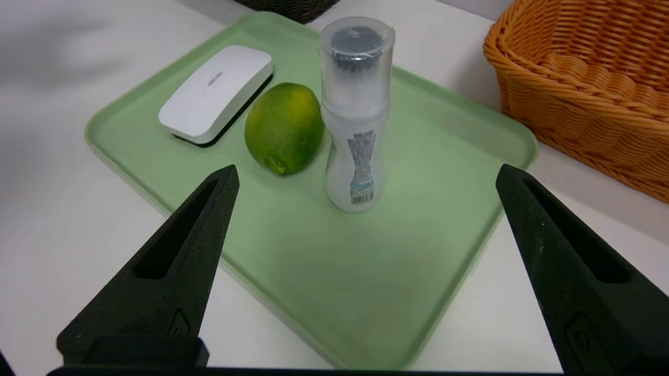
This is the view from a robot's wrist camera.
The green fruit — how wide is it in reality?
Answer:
Approx. 63 mm.
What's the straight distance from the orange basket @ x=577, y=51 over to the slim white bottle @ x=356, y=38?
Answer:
Approx. 326 mm.
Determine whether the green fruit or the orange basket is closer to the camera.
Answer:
The green fruit.
